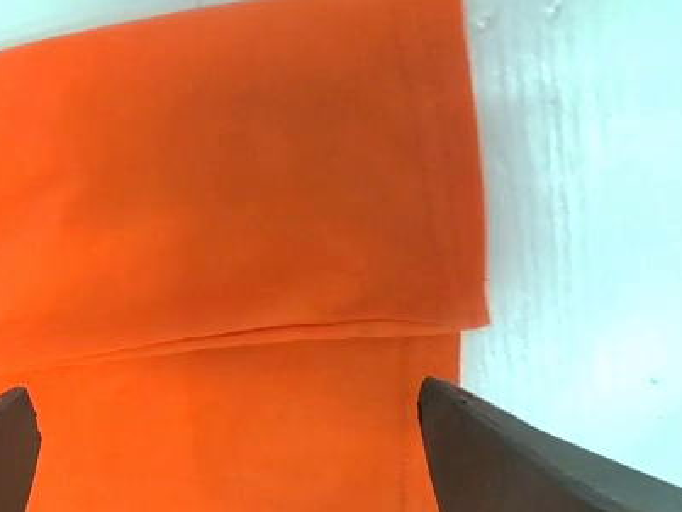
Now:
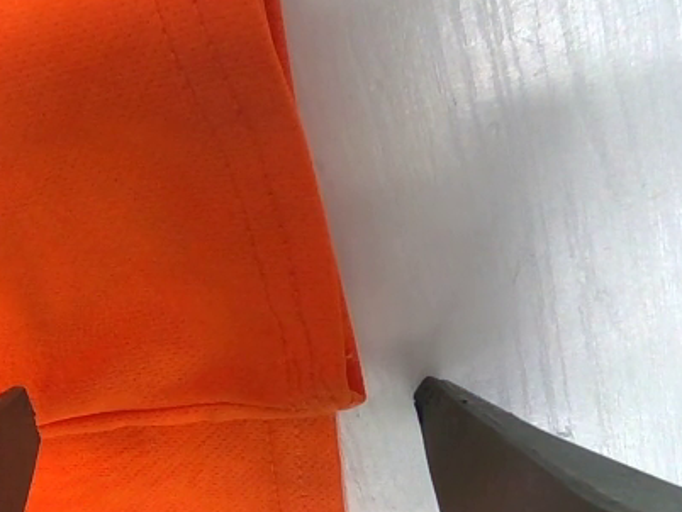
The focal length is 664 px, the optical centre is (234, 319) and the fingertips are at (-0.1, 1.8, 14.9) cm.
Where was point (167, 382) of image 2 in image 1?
[337, 304]
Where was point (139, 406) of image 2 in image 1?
[311, 321]
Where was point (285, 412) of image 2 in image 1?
[428, 327]
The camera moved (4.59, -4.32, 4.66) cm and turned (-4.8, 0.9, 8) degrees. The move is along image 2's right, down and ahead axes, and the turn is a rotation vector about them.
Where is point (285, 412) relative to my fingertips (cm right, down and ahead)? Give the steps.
Same point in image 1: (428, 327)
Lens distortion: small
Without the rotation = (428, 327) rotated by (4.8, -0.9, -8) degrees = (413, 245)
Shift in y = 245 - 412 = -167 px
Pixels from centre = 245 - 319 = -74 px
Depth = (focal length * move down - pixels from centre * move ahead) / shift = (664 * (-4.32) - (-74) * 4.66) / (-167) = (-2868.48 - (-344.84)) / (-167) = -2523.64 / (-167) = 15.1 cm
Right of the camera = (x - centre x) * depth / focal length = (285 - 234) * 15.1 / 664 = 1.2 cm
Down from the camera = (y - centre y) * depth / focal length = (412 - 319) * 15.1 / 664 = 2.1 cm
From the fingertips = (right, down, depth) - fingertips = (1.2, 2.1, 15.1) - (-0.1, 1.8, 14.9) = (1.3, 0.3, 0.2) cm
Would closing now pinch that exact spot? yes
